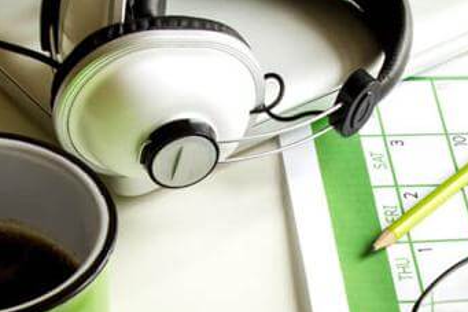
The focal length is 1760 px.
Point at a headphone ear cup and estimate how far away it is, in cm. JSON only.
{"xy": [154, 90], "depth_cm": 56.6}
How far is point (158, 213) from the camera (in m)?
0.636
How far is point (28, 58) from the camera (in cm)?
65.1
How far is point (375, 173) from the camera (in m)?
0.658
